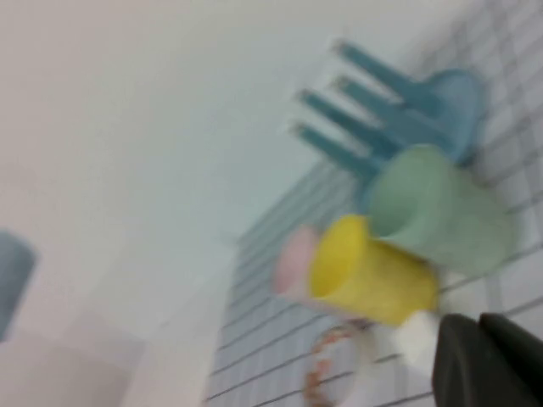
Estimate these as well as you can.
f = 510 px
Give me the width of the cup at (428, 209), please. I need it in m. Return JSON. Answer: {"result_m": 0.064}
